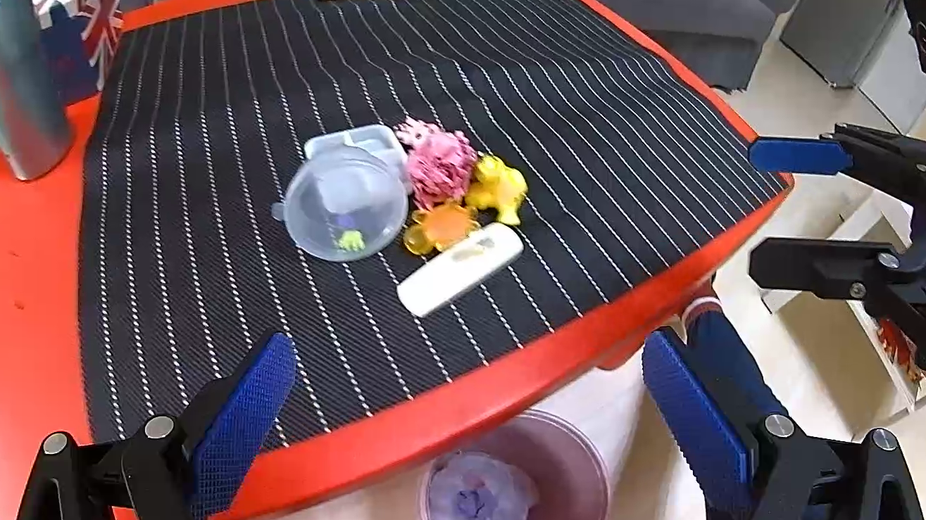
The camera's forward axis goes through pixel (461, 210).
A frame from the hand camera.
Report the vector from the camera to the yellow duck as three numbers in cm, with axes x right, y down, z forward.
(1.7, -1.7, 24.7)
Where would the orange toy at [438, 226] be in the camera's coordinate system (x right, y down, z forward)? Give x, y, z in cm.
(-1.6, 0.6, 23.4)
